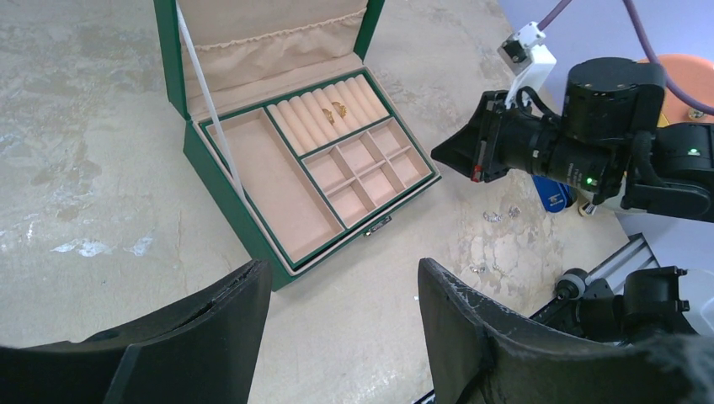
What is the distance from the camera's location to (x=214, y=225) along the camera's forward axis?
35.4 centimetres

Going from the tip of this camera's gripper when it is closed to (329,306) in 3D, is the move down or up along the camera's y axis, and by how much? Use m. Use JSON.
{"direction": "down", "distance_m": 0.081}

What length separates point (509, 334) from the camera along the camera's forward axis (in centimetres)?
7.2

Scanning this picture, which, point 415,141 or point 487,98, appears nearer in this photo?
point 487,98

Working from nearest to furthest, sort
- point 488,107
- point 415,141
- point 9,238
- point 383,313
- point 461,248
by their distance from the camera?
point 9,238
point 488,107
point 383,313
point 415,141
point 461,248

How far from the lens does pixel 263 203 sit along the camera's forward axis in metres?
0.341

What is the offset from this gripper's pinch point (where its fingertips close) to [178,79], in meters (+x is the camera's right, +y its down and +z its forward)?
(-0.141, -0.127, 0.142)

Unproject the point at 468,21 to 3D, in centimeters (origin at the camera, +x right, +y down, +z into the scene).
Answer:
(20.8, -36.1, 70.5)

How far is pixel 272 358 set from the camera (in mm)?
337

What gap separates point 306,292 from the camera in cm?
37.4

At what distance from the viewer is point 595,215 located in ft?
2.209

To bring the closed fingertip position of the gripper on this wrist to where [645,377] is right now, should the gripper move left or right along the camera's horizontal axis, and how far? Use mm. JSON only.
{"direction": "right", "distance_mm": 36}

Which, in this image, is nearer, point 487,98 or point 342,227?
point 342,227

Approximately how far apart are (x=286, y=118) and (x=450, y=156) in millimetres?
212

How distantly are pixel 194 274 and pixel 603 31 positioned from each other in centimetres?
80.7

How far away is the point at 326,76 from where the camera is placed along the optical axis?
16.20 inches

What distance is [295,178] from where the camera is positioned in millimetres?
360

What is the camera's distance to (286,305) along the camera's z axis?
360 mm

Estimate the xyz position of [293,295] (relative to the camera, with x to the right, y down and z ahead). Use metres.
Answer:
(-0.070, 0.091, 0.367)

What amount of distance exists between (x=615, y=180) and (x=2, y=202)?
20.61 inches

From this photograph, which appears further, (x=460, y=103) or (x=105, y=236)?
(x=460, y=103)

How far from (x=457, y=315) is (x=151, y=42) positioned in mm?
443

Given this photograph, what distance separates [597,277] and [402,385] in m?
0.419

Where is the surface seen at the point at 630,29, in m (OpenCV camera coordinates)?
(0.484, -0.319, 0.646)

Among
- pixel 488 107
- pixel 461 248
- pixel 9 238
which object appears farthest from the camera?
pixel 461 248

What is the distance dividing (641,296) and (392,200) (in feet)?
1.104

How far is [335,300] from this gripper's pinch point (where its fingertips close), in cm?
25.0
